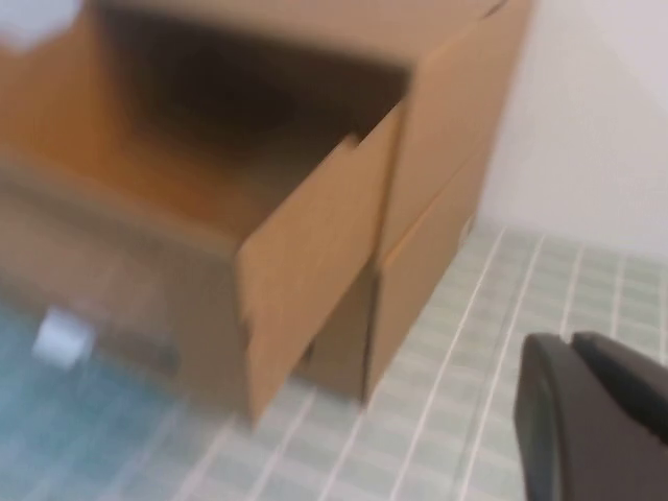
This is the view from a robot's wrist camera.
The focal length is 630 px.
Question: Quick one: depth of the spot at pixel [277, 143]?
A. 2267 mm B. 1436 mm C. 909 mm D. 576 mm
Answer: D. 576 mm

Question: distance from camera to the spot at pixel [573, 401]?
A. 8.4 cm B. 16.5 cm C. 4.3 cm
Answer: A. 8.4 cm

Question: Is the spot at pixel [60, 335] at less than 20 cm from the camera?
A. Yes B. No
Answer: B. No

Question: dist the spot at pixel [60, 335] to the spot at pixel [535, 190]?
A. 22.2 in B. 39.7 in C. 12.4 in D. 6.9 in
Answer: A. 22.2 in

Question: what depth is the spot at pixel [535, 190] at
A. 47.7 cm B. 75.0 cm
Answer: B. 75.0 cm

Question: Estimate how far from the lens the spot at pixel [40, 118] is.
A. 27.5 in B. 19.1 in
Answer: B. 19.1 in

